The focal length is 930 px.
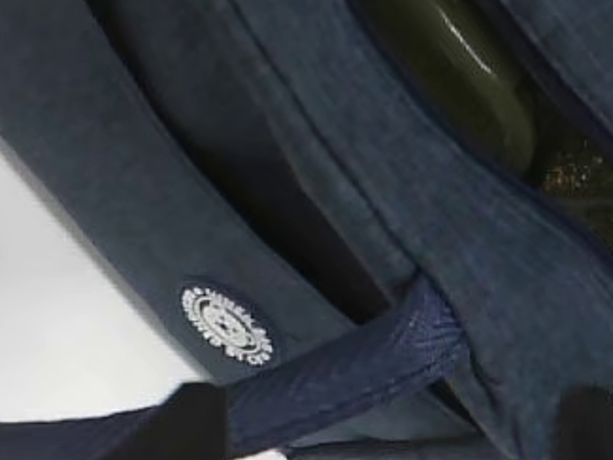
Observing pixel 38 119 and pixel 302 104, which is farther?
pixel 38 119

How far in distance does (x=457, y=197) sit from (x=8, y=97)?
160 mm

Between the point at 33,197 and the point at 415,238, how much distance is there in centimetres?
21.8

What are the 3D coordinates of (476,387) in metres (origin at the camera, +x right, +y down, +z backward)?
(0.036, 0.033, -0.195)

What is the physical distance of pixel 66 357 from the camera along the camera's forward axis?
14.21 inches

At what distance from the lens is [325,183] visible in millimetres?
182

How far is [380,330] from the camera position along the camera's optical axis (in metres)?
0.185

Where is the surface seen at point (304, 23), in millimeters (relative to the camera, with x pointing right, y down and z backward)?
(0, -40, -180)

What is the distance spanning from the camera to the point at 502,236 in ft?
0.627

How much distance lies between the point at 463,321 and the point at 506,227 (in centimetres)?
2.3

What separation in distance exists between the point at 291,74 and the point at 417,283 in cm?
4.8

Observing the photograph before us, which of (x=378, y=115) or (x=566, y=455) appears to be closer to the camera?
(x=566, y=455)

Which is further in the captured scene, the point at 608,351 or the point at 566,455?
the point at 608,351

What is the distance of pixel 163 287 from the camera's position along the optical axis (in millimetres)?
310

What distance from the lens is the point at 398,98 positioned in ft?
0.612

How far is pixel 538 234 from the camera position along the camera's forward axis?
0.194 metres

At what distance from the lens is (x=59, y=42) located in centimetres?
24.4
